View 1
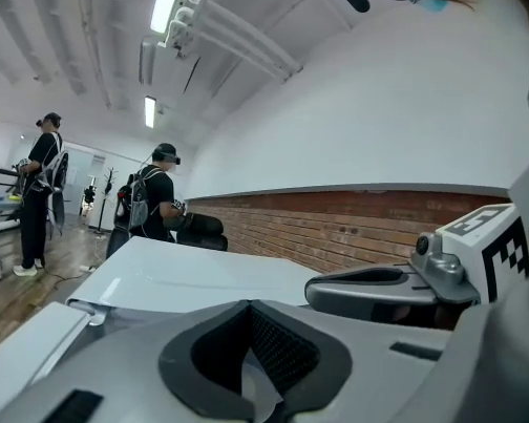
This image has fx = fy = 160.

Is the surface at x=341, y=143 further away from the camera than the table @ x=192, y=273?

Yep.

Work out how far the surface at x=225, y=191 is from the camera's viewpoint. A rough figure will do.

Roughly 207 cm.

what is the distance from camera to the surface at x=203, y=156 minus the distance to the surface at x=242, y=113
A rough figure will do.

Roughly 116 cm.

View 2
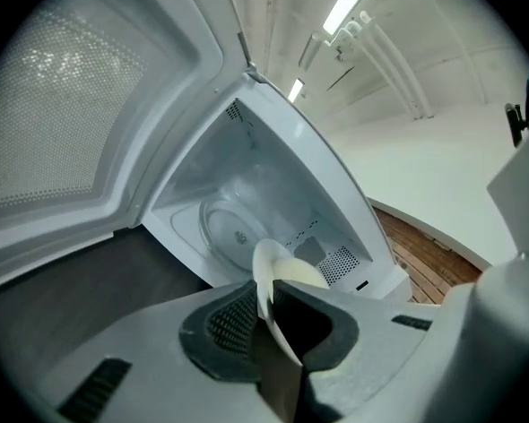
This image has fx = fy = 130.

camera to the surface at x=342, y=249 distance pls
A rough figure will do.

Roughly 24 cm.

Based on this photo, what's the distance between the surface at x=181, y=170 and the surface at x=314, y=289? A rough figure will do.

Roughly 19 cm.

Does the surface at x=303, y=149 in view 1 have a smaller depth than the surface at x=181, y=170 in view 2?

Nope.

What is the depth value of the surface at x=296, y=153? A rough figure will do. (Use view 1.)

Roughly 121 cm.

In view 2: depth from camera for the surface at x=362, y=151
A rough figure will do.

Roughly 149 cm.

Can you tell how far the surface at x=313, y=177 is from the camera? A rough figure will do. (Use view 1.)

Roughly 104 cm.

